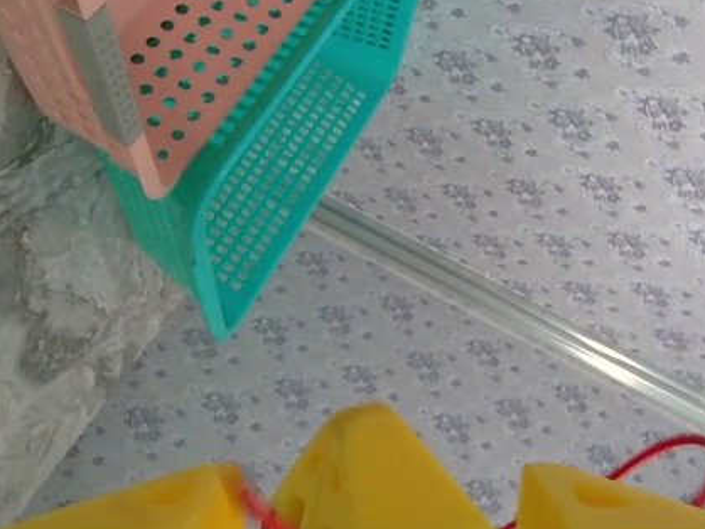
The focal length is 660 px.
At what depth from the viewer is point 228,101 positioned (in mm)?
378

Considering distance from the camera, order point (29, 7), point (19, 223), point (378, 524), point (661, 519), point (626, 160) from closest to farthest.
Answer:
point (661, 519) < point (378, 524) < point (29, 7) < point (19, 223) < point (626, 160)

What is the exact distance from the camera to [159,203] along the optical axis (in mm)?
391

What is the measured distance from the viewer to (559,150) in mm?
688

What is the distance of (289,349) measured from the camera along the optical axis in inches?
33.02

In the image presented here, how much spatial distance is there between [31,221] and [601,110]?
506mm

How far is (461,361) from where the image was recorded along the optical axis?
0.874 m

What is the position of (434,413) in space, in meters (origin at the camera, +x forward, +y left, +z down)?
(0.832, -0.103, 0.187)

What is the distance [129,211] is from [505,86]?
0.388 meters

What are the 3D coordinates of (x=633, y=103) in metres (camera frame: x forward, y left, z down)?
(0.608, -0.263, -0.151)

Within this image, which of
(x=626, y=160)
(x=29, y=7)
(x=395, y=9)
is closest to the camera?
(x=29, y=7)

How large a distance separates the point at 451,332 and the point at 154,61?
60.7cm

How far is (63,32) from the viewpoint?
0.248 metres

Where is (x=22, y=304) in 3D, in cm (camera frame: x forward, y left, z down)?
(44.4, 21.9, 2.6)

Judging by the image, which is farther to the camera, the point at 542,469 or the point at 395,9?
the point at 395,9

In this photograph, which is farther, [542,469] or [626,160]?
[626,160]

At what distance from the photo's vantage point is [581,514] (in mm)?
74

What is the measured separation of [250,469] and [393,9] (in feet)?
1.694

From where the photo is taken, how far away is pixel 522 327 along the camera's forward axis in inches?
35.53

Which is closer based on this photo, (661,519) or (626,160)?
(661,519)

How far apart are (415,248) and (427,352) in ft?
0.476

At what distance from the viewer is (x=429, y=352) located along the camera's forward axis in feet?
2.864

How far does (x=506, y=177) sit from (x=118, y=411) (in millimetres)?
516
